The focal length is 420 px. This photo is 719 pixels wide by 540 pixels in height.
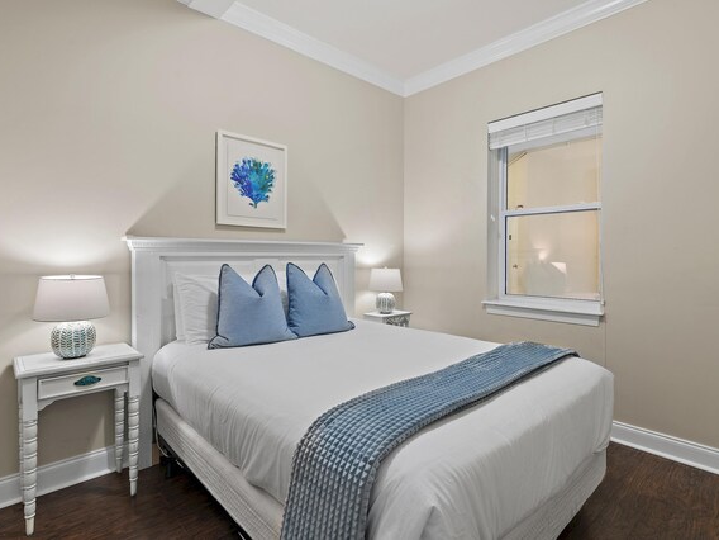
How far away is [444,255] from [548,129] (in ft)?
4.33

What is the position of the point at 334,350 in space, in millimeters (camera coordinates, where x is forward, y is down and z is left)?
(2174, 419, 127)

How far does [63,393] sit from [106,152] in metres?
1.30

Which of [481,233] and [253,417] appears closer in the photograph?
[253,417]

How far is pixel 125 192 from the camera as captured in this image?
244 centimetres

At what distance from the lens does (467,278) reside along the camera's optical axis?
3.60 meters

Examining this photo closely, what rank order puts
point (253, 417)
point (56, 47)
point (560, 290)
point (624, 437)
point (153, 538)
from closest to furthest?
point (253, 417) < point (153, 538) < point (56, 47) < point (624, 437) < point (560, 290)

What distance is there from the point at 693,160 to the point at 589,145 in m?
0.74

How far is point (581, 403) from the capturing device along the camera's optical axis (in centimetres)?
162

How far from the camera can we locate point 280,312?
245cm

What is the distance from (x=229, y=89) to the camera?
2894 millimetres

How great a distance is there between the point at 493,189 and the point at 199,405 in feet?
9.23

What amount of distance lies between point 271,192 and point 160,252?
0.94 meters

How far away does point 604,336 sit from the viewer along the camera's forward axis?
2.78 m

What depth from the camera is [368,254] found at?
3.85 m

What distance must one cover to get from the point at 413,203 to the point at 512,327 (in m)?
1.52

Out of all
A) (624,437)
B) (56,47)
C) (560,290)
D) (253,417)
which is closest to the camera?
(253,417)

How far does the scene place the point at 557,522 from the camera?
156cm

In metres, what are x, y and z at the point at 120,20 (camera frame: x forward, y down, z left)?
(2.41, -1.42, 1.36)

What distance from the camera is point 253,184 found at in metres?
3.00

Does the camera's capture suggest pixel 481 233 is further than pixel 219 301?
Yes

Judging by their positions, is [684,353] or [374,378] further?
[684,353]

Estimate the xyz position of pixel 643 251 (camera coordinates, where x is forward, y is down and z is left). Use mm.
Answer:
(2586, -116, -1800)
